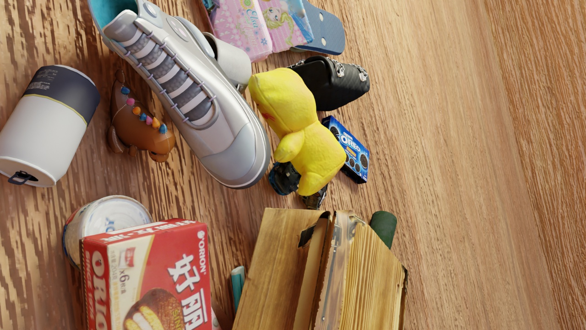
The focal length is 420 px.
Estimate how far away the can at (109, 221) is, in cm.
45.8
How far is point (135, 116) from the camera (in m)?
0.445
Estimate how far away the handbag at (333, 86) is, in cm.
78.1
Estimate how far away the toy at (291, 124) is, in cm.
63.1
